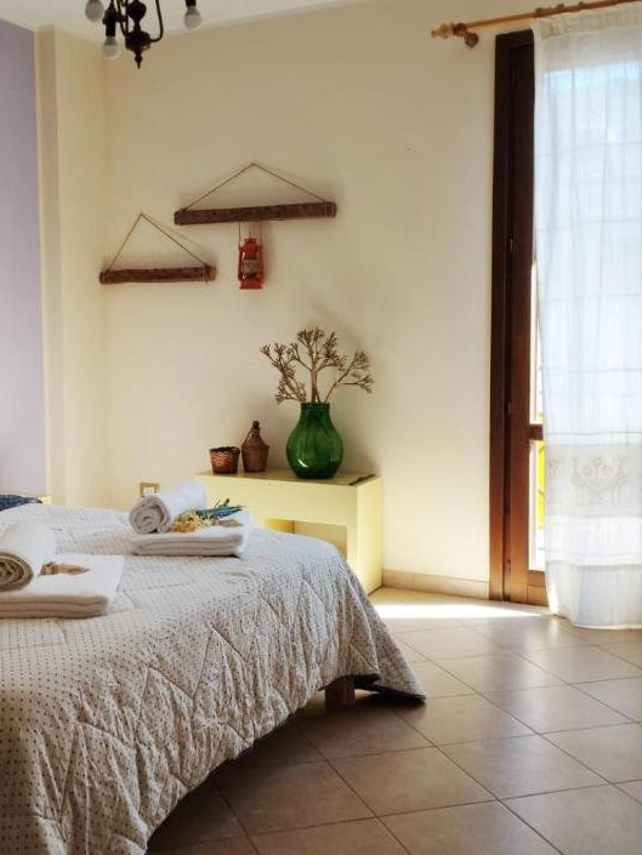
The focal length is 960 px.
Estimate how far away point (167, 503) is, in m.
2.87
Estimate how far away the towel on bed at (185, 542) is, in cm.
273.6
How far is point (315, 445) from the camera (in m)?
4.18
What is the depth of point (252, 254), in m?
4.46
